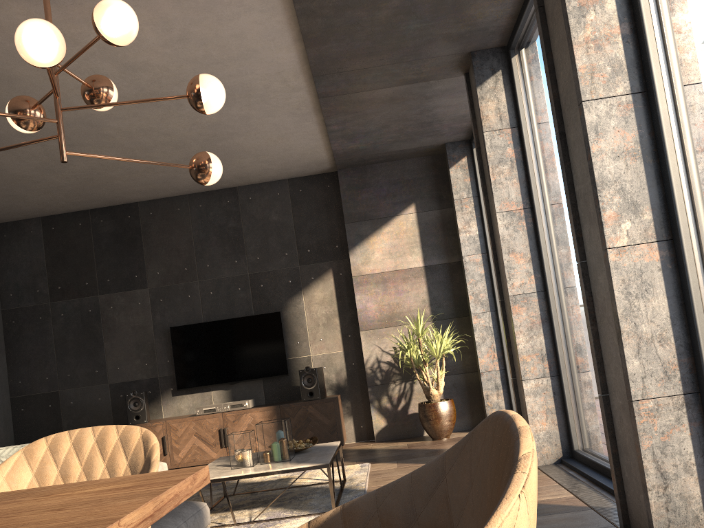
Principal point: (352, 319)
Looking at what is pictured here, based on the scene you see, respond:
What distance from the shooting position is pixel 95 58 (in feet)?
12.8

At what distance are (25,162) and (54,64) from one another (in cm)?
337

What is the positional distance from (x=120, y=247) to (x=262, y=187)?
1.79 metres

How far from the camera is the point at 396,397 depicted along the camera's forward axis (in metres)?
6.52

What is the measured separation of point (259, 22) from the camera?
12.3ft

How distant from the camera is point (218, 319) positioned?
22.6 feet

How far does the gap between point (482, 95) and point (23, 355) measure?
227 inches

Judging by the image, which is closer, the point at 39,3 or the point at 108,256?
the point at 39,3

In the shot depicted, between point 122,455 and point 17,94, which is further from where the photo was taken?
point 17,94

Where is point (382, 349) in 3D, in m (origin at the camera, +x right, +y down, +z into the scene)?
(0.33, 0.32, 6.56)

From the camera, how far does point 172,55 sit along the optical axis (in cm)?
400

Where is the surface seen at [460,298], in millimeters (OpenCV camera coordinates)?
(1167, -226, 6545)

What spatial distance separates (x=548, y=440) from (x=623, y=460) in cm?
163

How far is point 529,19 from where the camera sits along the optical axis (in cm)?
391

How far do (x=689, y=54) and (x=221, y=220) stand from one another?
5495mm

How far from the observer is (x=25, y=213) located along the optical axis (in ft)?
22.5

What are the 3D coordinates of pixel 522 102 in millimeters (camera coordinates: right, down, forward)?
(1208, -1540, 4310)

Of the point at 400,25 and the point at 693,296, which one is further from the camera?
the point at 400,25

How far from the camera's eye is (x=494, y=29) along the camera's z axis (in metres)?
4.14

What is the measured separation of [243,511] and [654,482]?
102 inches

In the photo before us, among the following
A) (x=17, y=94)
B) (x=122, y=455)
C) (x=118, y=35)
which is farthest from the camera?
(x=17, y=94)

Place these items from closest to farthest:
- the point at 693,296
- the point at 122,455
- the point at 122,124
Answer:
the point at 122,455 < the point at 693,296 < the point at 122,124

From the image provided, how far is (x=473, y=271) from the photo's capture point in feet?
20.4
